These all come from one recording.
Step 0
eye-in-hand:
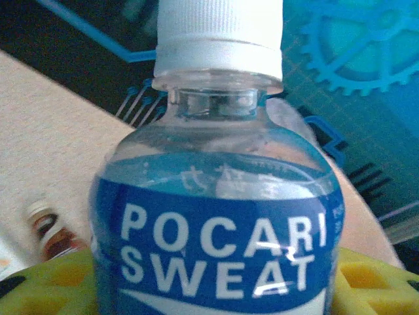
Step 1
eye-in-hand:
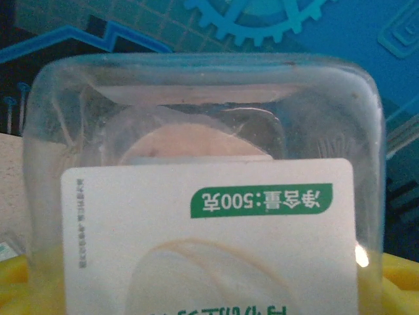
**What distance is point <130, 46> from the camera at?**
16.4 inches

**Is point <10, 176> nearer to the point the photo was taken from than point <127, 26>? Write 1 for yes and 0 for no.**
0

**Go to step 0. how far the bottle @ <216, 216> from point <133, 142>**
1.3 inches

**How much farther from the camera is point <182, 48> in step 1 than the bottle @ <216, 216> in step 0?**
15.3 inches

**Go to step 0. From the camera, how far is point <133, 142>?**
2.6 inches

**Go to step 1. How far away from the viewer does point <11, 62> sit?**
15.8 inches

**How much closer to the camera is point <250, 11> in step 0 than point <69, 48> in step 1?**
13.3 inches

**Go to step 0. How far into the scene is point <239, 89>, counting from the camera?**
2.8 inches

